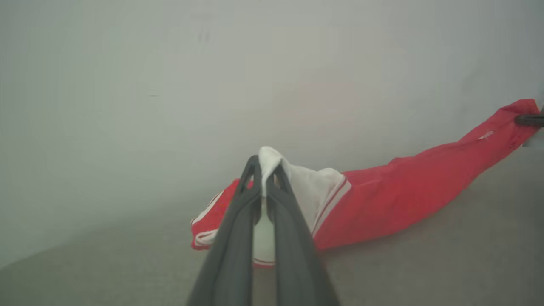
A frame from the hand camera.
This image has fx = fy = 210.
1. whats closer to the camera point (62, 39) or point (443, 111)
point (62, 39)
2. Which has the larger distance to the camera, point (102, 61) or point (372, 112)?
point (372, 112)
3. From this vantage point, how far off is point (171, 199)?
48.7 centimeters
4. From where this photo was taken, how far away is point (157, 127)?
41.4 centimeters
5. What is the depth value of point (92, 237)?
31.0 centimeters
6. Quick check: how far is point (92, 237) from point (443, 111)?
82.2 centimeters
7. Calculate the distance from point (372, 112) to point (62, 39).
62.9 centimeters
